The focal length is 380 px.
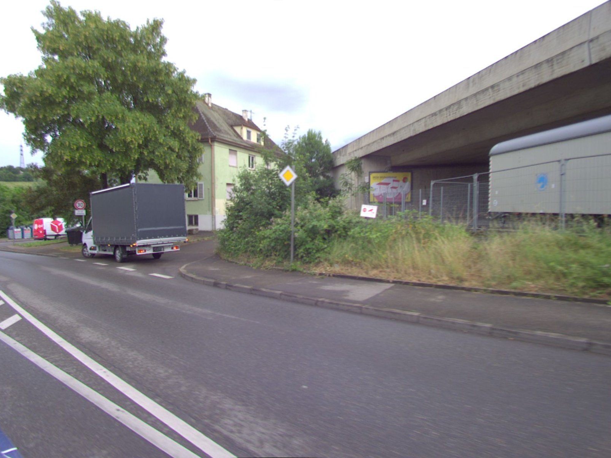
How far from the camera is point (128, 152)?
1968 cm

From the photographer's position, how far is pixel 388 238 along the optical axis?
9.47m

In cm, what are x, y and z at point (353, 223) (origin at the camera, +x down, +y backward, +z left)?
(-16, -1097, -135)

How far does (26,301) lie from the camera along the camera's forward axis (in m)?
8.09

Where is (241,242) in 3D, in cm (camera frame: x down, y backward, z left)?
(45, -1332, 225)

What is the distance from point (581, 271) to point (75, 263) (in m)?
18.3

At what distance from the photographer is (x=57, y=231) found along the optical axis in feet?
135

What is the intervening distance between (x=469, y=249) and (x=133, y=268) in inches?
464

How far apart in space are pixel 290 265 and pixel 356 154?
27191 mm

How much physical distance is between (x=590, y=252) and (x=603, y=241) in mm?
489

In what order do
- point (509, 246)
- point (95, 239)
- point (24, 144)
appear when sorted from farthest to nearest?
point (24, 144) → point (95, 239) → point (509, 246)

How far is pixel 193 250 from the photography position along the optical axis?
21.1m

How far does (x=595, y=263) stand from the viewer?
660 cm

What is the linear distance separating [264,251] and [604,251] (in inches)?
331

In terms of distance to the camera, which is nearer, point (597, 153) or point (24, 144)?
point (597, 153)

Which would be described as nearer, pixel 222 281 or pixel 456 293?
pixel 456 293

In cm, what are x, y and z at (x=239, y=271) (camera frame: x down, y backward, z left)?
(124, -1147, 202)

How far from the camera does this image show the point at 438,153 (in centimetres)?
2733

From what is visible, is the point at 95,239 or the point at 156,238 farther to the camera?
the point at 95,239

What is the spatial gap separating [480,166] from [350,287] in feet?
99.0

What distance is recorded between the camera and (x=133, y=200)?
48.0ft

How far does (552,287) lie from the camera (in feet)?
21.6

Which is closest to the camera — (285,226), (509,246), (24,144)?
(509,246)
